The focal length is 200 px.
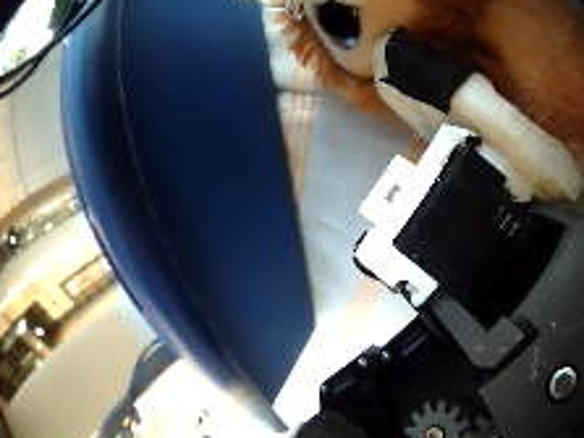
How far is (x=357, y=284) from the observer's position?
0.413ft

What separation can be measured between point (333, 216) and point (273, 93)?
75mm

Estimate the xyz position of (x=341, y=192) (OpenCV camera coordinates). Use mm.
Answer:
(27, -15, 106)

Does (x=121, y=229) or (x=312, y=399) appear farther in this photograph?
(x=312, y=399)

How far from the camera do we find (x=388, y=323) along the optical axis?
0.406 ft

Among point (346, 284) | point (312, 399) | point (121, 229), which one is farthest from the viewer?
point (312, 399)

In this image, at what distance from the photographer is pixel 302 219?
0.13 metres

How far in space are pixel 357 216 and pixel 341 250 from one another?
0.03 m

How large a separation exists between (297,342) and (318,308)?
45mm

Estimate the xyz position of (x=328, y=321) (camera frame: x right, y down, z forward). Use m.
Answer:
(0.032, 0.089, 0.159)

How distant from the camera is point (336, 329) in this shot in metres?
0.16

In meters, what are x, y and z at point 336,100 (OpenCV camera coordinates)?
(0.021, -0.057, 0.087)

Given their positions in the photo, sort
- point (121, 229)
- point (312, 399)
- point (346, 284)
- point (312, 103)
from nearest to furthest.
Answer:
point (121, 229), point (312, 103), point (346, 284), point (312, 399)

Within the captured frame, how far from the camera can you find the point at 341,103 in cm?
8.7

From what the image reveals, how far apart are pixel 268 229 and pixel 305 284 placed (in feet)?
0.19

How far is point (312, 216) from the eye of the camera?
0.403ft

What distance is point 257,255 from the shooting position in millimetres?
86

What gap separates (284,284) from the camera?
0.10 m

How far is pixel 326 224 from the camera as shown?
120 millimetres

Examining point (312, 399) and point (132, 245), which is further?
point (312, 399)

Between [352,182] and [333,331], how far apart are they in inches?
5.37

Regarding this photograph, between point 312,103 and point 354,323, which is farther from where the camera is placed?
point 354,323
